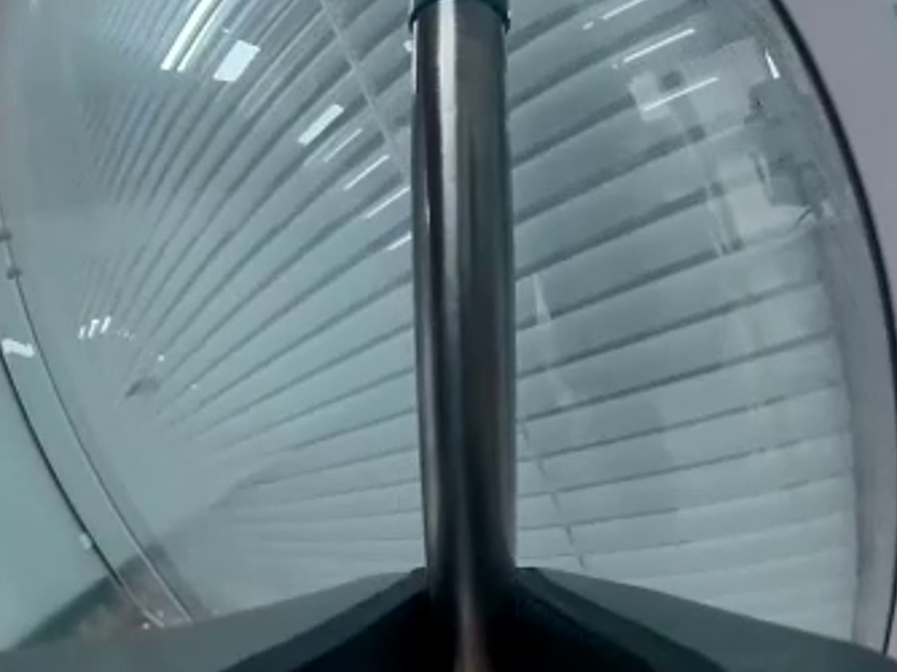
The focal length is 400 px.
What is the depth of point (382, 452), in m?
0.258
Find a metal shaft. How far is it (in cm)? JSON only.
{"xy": [460, 178], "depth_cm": 8.3}
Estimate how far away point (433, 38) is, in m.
0.082
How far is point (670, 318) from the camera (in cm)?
16.0
